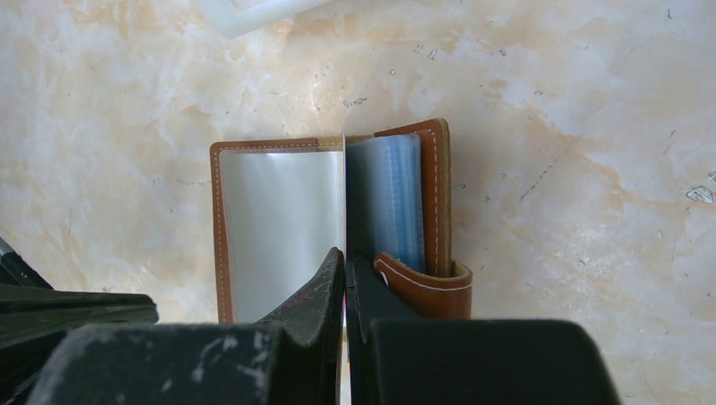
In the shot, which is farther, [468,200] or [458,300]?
[468,200]

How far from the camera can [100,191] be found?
240 millimetres

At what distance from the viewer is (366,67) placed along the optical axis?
6.66 inches

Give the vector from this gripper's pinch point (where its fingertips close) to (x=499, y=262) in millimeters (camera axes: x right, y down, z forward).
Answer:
(65, 5, 10)

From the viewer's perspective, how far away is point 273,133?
19.0 centimetres

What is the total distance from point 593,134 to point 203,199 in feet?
0.645

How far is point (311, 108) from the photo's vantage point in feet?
0.594

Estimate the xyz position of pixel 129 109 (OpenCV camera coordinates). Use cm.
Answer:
(-14.1, -5.9, 22.3)

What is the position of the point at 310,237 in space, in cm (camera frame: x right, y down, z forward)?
(-2.4, 1.7, 18.5)

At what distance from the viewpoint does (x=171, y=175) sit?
0.217m

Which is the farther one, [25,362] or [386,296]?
[25,362]

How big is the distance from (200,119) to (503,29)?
6.33 inches

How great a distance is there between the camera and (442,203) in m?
0.109

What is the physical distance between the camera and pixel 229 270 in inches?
7.56

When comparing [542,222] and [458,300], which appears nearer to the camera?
[458,300]

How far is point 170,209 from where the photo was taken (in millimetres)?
221

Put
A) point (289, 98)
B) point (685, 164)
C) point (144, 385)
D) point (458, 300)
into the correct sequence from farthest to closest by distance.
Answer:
1. point (289, 98)
2. point (685, 164)
3. point (458, 300)
4. point (144, 385)

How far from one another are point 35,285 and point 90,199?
10.0 cm

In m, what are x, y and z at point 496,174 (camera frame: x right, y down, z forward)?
(0.059, -0.013, 0.155)

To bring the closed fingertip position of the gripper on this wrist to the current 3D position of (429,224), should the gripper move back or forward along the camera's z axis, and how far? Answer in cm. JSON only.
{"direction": "back", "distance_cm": 3.7}

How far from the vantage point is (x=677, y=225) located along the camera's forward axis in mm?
135

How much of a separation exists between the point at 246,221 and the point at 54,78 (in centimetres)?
18.4

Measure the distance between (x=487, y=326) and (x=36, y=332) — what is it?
0.550 ft

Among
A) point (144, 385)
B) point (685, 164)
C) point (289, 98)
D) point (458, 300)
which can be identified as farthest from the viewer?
point (289, 98)

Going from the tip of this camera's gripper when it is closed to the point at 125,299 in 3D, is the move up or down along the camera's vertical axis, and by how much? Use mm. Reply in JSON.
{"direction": "down", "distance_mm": 25}

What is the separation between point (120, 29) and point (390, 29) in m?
0.171

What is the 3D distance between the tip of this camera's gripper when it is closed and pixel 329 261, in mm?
25
